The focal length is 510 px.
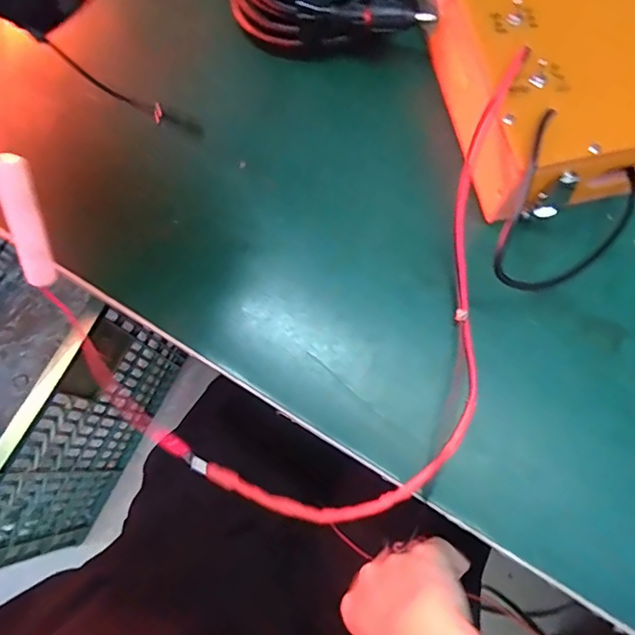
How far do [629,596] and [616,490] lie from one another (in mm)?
56

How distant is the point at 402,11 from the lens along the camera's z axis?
305 mm

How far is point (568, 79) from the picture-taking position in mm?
264

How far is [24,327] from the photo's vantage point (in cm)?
110.0

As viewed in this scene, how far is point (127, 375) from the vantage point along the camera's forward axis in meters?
0.867

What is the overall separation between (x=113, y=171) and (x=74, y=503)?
0.705 metres

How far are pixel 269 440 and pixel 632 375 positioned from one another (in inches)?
15.98

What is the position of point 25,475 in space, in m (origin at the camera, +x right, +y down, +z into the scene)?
(-0.401, 0.218, 0.699)

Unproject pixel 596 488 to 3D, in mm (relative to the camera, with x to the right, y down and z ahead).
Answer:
(158, 97, 287)

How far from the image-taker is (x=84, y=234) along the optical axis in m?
0.436

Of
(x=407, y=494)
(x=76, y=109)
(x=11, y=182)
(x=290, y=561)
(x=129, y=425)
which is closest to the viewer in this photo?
(x=11, y=182)

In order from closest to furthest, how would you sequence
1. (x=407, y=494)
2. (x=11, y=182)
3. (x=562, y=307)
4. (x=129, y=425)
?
(x=11, y=182)
(x=407, y=494)
(x=562, y=307)
(x=129, y=425)

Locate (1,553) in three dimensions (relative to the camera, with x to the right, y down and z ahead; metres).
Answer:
(-0.442, 0.331, 0.712)

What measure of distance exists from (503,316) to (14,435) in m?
0.587

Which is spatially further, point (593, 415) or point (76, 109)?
point (76, 109)

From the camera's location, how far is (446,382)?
0.283m

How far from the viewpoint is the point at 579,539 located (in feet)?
0.951

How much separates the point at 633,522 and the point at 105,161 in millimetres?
431

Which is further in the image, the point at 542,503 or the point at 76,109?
the point at 76,109

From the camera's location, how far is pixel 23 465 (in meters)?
0.680

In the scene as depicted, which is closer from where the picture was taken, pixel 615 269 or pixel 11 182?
pixel 11 182

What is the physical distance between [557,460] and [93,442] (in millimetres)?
765

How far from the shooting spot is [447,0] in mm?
294
